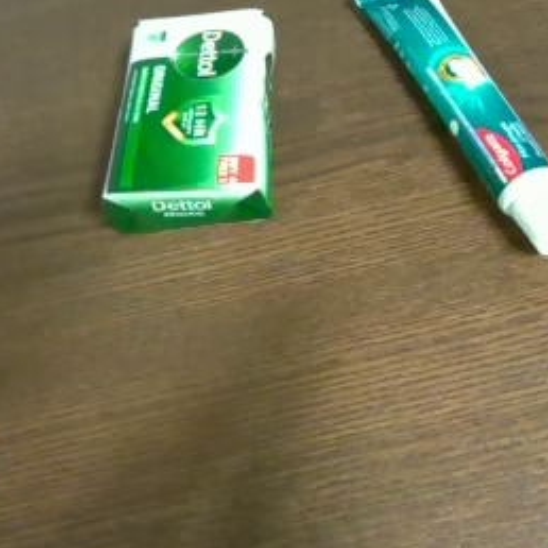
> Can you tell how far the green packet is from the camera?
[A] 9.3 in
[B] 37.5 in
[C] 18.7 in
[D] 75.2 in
A
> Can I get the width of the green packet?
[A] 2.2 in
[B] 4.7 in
A
